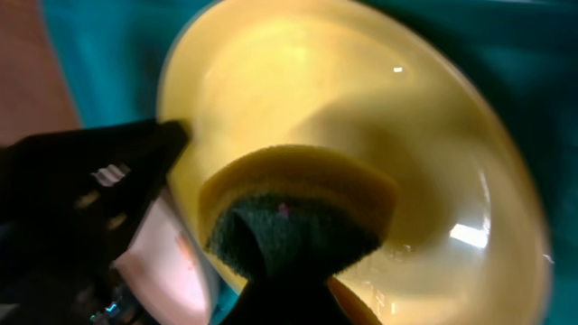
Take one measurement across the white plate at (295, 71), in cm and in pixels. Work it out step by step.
True size ≈ 19.4 cm
Opposite edges: (165, 65), (546, 245)
Size in pixels = √((546 - 165)² + (245 - 65)²) = 421 px
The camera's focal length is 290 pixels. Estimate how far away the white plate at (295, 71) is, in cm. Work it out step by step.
Distance from the camera = focal length × true size / size in pixels = 290 × 19.4 / 421 = 13.4 cm
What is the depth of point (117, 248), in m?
0.158
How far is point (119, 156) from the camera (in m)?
0.152
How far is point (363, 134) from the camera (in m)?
0.115
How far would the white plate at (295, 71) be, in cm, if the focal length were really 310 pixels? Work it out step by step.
Distance from the camera = focal length × true size / size in pixels = 310 × 19.4 / 421 = 14.3 cm
